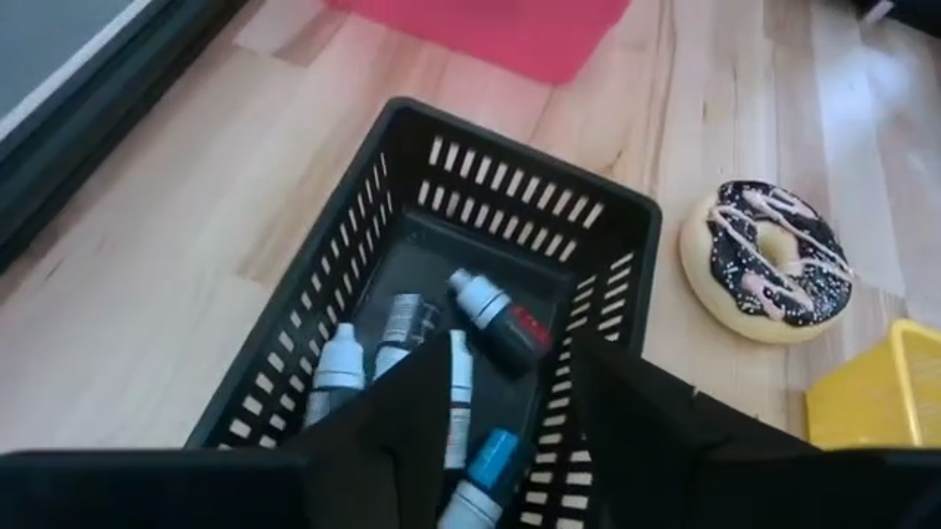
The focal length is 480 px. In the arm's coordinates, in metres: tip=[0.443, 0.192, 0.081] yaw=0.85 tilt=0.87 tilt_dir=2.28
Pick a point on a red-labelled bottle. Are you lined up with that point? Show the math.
Red-labelled bottle: pixel (518, 335)
Going straight down, the gripper lands at: (464, 423)
Error right in the picture ≈ 0.018 m
Error up in the picture ≈ 0.031 m
Picture right, in the arm's axes = (cos(yaw), sin(yaw)) = (cos(0.85), sin(0.85)) = (0.660, 0.751)
Picture up, in the arm's axes = (-sin(yaw), cos(yaw)) = (-0.751, 0.660)
Move = error right × picture right + error up × picture up = 0.018 × (0.660, 0.751) + 0.031 × (-0.751, 0.660) = (-0.011, 0.034) m
Goal = tip + move = (0.443, 0.192) + (-0.011, 0.034) = (0.432, 0.226) m
Distance to move = √((-0.011)² + 0.034²) = 0.036 m
Lined up (within 0.02 m)? 0.036 ≥ 0.02, so no
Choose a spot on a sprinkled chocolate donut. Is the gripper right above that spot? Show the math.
Sprinkled chocolate donut: pixel (766, 266)
Going straight down, the gripper lands at: (464, 423)
Error right in the picture ≈ 0.136 m
Error up in the picture ≈ 0.071 m
Picture right, in the arm's axes = (cos(yaw), sin(yaw)) = (cos(0.85), sin(0.85)) = (0.660, 0.751)
Picture up, in the arm's axes = (-sin(yaw), cos(yaw)) = (-0.751, 0.660)
Move = error right × picture right + error up × picture up = 0.136 × (0.660, 0.751) + 0.071 × (-0.751, 0.660) = (0.036, 0.149) m
Goal = tip + move = (0.443, 0.192) + (0.036, 0.149) = (0.479, 0.341) m
Distance to move = √(0.036² + 0.149²) = 0.153 m
Lined up (within 0.02 m)? 0.153 ≥ 0.02, so no
